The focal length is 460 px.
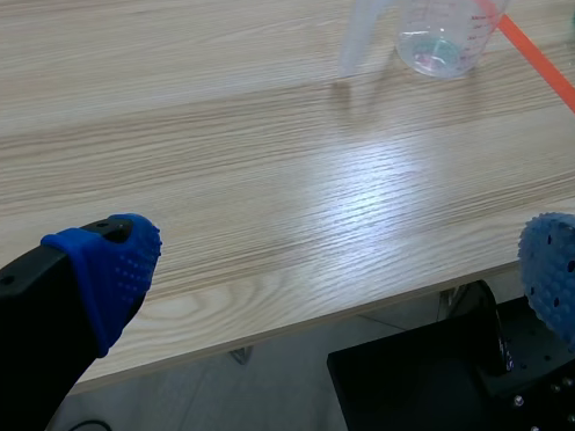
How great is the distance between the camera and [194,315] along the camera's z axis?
0.27 metres

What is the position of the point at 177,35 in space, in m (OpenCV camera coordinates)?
(-0.100, -0.165, 0.419)

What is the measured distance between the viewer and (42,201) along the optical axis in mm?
313

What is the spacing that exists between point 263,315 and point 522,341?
35.0cm

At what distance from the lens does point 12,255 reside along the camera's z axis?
29.0 cm

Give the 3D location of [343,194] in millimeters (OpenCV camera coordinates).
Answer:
(40, -15, 320)

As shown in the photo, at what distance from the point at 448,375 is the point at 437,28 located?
341mm

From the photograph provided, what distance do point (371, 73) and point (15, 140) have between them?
28.7 cm

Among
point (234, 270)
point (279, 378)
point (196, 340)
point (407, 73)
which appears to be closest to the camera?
point (196, 340)

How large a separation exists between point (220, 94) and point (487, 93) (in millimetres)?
225

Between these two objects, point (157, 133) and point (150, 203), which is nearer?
point (150, 203)

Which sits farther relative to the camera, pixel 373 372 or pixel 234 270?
pixel 373 372

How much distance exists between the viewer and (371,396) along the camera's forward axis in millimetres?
471

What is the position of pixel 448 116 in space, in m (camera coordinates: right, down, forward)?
(0.130, -0.081, 0.365)

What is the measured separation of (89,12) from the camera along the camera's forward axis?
0.44 metres

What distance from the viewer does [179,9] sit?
442mm

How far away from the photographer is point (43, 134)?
0.35 m

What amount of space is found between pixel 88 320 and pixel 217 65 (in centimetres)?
34.0

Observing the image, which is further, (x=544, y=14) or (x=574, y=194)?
(x=544, y=14)

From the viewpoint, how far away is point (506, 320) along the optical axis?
1.620 feet

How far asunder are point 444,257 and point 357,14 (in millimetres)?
197

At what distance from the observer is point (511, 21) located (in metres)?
0.44

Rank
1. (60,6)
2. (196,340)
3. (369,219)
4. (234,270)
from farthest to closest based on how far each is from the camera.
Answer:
(60,6) → (369,219) → (234,270) → (196,340)
